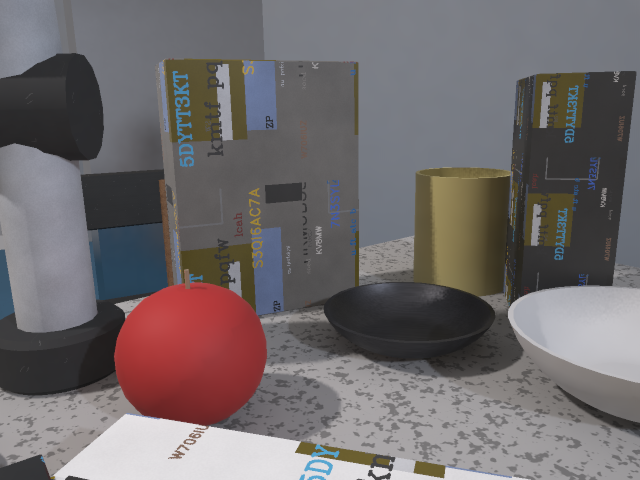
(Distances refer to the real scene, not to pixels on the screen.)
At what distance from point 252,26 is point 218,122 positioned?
2.122 metres

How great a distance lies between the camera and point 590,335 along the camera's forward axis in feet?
1.189

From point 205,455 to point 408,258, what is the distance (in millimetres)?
430

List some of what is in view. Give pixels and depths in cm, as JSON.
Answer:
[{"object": "box", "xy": [262, 176], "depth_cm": 42.0}, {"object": "bowl", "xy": [409, 318], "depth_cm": 42.1}]

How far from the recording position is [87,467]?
19.9 centimetres

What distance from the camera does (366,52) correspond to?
134.85 inches

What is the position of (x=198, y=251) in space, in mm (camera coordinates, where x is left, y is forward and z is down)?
(93, 413, 9)

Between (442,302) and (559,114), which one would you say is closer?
(559,114)

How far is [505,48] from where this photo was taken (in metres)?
3.177

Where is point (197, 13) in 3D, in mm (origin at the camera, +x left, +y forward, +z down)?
(493, 2176, -912)

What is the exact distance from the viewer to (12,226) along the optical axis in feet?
1.035

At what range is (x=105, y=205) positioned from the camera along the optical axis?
63.27 inches

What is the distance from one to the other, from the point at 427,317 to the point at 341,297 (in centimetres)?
6.9

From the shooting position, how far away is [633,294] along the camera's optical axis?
368mm

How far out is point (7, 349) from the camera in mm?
316

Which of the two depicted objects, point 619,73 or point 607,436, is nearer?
point 607,436

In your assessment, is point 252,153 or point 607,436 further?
point 252,153

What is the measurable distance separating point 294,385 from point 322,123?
208mm
